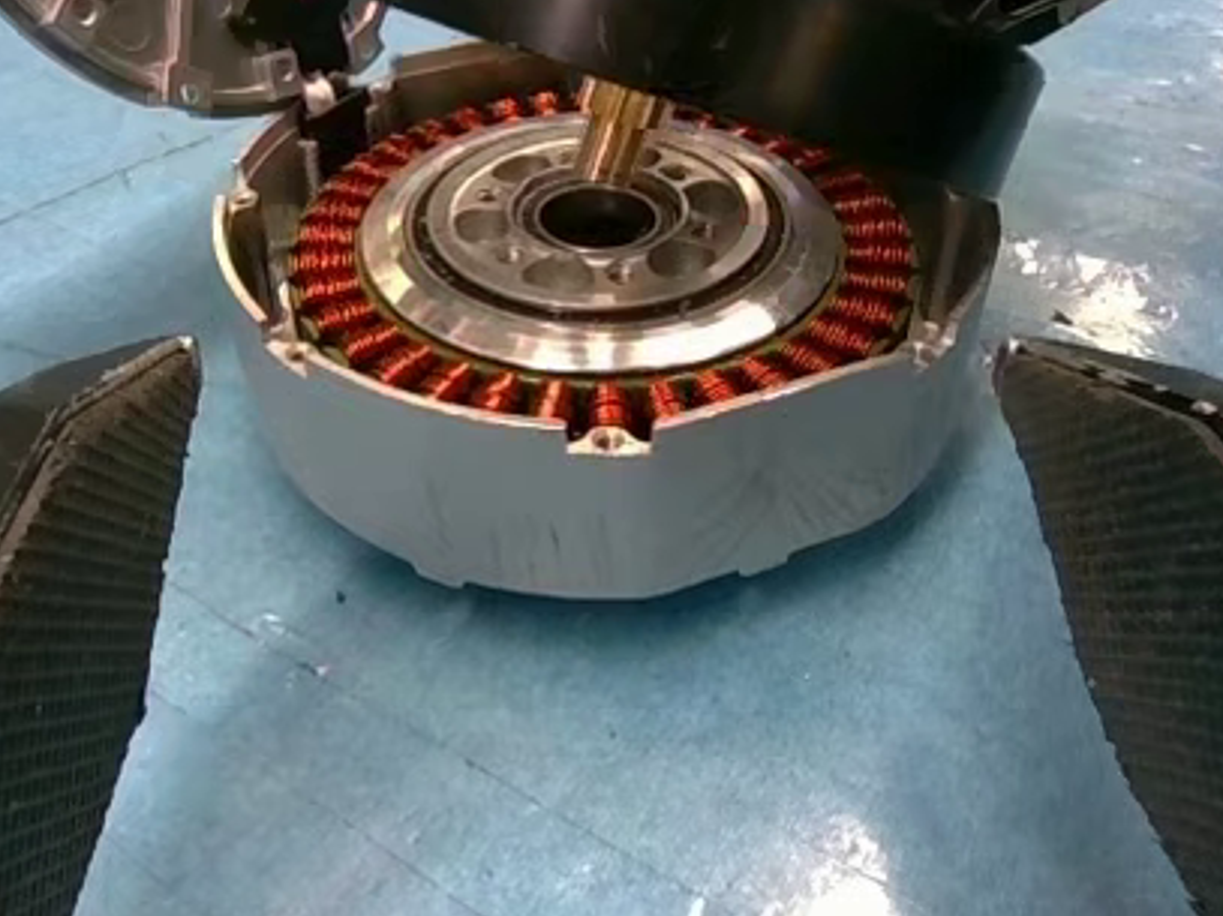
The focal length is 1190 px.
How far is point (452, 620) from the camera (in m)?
0.132
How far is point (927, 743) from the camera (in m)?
0.118
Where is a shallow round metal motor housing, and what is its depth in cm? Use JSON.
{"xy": [554, 497], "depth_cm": 11.4}
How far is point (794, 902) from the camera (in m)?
0.105
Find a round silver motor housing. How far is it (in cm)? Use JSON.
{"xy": [488, 500], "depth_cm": 11.7}
